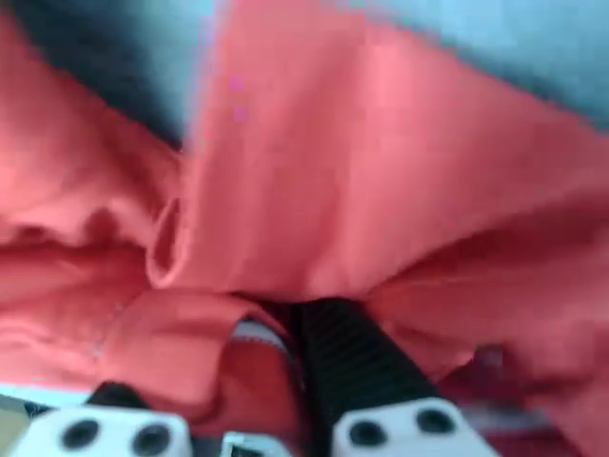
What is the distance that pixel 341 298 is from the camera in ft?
0.387

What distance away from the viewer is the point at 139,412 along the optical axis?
78 mm

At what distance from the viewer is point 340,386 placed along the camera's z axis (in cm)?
8.8

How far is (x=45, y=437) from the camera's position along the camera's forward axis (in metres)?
0.072

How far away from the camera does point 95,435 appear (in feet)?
0.247

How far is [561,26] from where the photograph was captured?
0.247 ft

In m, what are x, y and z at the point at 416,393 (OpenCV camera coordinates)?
(0.023, 0.033, 0.085)

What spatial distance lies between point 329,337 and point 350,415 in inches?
1.00

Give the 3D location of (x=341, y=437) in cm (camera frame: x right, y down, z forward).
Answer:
(0.7, 3.6, 7.4)

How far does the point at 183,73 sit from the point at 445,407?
83 millimetres

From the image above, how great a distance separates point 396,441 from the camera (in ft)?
0.240

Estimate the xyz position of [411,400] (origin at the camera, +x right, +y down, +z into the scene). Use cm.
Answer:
(2.1, 3.4, 8.3)

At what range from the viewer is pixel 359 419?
78 millimetres

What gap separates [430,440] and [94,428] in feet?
0.190

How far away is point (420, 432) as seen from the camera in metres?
0.076
